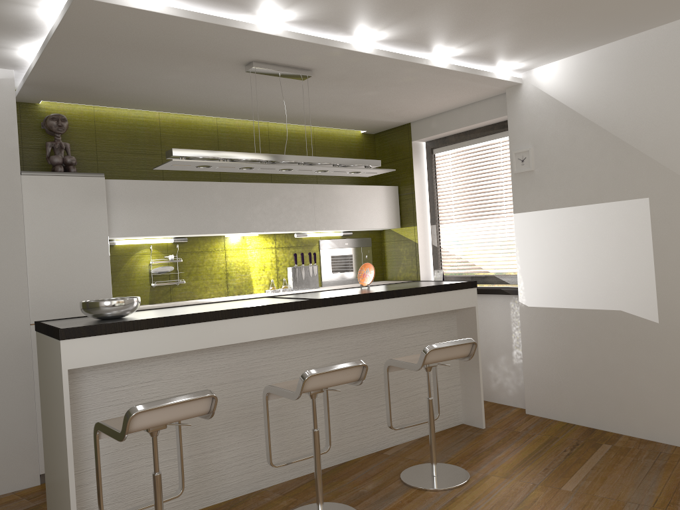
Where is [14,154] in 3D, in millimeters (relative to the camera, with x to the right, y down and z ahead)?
(-2145, -662, 3877)

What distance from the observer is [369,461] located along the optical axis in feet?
12.9

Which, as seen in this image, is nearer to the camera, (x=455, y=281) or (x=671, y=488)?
(x=671, y=488)

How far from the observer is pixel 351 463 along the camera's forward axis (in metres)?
3.94

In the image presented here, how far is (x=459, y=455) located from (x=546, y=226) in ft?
6.14

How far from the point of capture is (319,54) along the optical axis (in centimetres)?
372

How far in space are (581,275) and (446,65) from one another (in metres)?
1.83

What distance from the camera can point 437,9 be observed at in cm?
334

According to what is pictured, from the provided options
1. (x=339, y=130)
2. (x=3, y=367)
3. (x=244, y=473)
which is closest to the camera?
(x=244, y=473)

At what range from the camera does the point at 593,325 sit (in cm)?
431

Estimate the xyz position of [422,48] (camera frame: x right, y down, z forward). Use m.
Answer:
(0.56, -1.39, 3.97)

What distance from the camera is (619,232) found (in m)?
4.12

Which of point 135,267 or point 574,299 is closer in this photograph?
point 574,299

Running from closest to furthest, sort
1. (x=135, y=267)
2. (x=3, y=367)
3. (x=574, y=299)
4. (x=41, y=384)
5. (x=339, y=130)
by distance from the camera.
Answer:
(x=41, y=384), (x=3, y=367), (x=574, y=299), (x=135, y=267), (x=339, y=130)

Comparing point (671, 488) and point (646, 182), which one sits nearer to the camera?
point (671, 488)

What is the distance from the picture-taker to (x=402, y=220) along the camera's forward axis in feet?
19.9

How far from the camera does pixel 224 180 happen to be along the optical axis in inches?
208

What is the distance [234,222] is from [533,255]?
246cm

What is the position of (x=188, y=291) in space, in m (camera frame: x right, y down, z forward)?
(-1.29, 0.31, 5.05)

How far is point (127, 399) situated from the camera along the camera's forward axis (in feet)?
10.3

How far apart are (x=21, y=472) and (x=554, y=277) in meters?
4.00

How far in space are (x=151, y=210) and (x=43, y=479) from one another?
6.61 feet

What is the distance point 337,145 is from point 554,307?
271 cm
